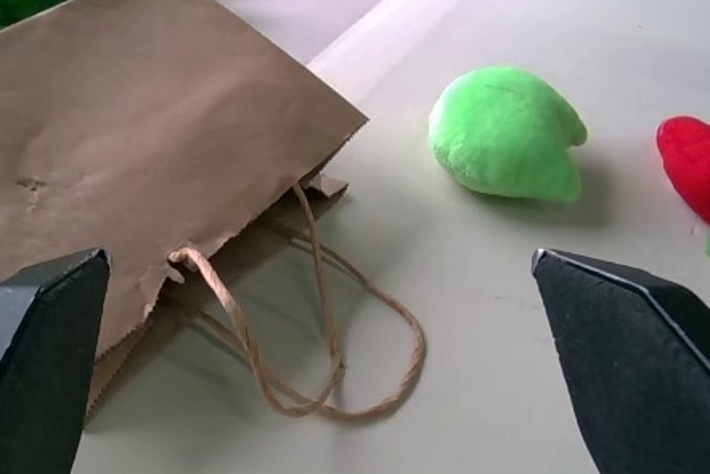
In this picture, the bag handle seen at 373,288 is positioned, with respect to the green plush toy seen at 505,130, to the left.
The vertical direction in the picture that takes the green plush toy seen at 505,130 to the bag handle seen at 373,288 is down.
